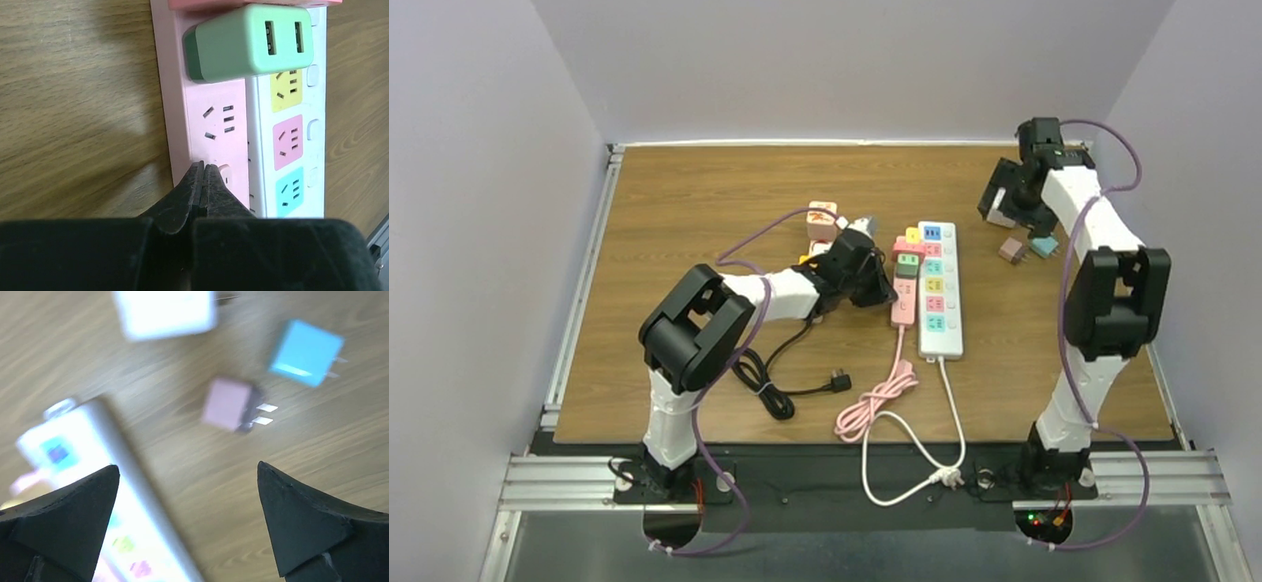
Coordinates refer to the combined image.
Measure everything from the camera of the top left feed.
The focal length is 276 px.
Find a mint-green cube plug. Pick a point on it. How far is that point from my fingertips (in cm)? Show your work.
Where the fingertips would meet: pixel (205, 168), depth: about 14.9 cm
Mint-green cube plug: pixel (245, 43), depth: about 10.0 cm
Ahead = object depth - fingertip depth = 10.0 - 14.9 = -4.9 cm
Right of the fingertips: about 1.7 cm
Down from the fingertips: about -5.1 cm
Straight-line distance = sqrt(ahead^2 + right^2 + down^2) = sqrt((-4.9)^2 + 1.7^2 + (-5.1)^2) = 7.3 cm
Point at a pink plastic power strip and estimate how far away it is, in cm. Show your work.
Position in the image: (213, 118)
Edge pixels: (161, 91), (244, 81)
Span in the image = sqrt((244 - 161)^2 + (91 - 81)^2) = 84 px
Real span: about 4.8 cm
Depth = focal length * real span / span in the image = 276 * 4.8 / 84 = 15.8 cm
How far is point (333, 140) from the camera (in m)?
0.297
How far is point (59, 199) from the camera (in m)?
0.135
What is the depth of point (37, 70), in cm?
12.0
